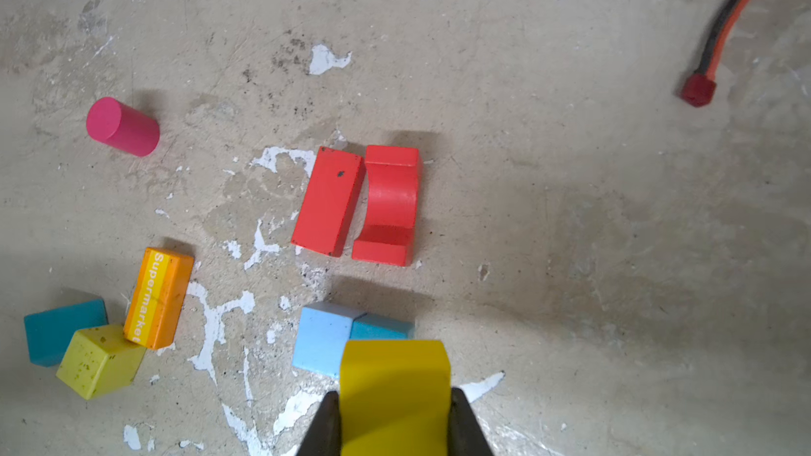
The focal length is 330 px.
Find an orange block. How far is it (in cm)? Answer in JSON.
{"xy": [157, 295], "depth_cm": 21.6}
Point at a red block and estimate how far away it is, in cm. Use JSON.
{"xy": [331, 197], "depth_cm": 20.0}
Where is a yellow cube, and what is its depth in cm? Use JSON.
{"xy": [102, 358], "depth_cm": 20.2}
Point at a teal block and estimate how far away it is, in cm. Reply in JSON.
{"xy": [53, 326], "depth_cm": 22.2}
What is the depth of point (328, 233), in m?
0.20
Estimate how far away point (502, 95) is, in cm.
20.2
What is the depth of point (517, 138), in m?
0.20
